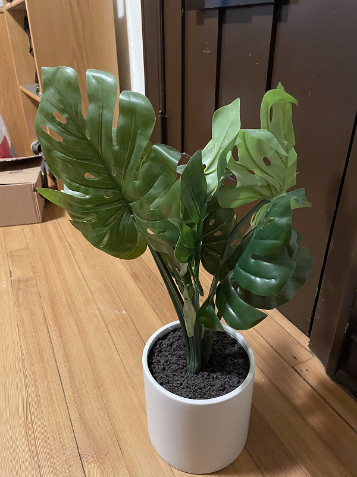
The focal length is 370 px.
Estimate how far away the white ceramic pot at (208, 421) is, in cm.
73.8
